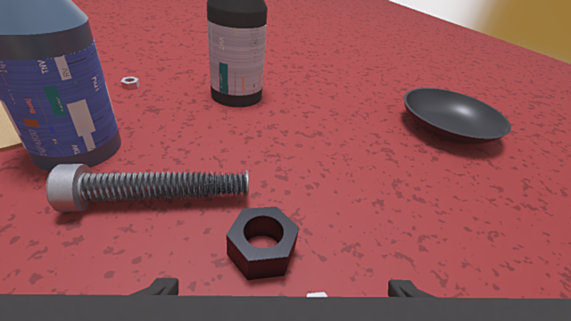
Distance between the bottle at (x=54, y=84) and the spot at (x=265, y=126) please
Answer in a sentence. The straight-line distance between the bottle at (x=54, y=84) and the spot at (x=265, y=126) is 17.5 cm.
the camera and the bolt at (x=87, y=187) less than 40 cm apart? yes
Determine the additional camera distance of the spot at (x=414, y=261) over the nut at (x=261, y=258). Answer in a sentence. Compared with the nut at (x=261, y=258), the spot at (x=414, y=261) is farther from the lens by 3.3 cm.
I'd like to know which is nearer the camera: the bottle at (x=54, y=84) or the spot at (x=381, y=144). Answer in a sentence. Between the bottle at (x=54, y=84) and the spot at (x=381, y=144), the one more in the foreground is the bottle at (x=54, y=84).
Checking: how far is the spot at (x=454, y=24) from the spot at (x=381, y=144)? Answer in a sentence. The spot at (x=454, y=24) and the spot at (x=381, y=144) are 69.6 cm apart.
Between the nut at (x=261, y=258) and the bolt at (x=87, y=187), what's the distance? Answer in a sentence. Taking depth into account, the nut at (x=261, y=258) and the bolt at (x=87, y=187) are 12.2 cm apart.
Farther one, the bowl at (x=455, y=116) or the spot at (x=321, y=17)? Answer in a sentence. In this photo, of the bowl at (x=455, y=116) and the spot at (x=321, y=17), the more distant one is the spot at (x=321, y=17).
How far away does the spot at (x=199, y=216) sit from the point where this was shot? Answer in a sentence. Along the camera's viewing axis, the spot at (x=199, y=216) is 21.4 cm out.
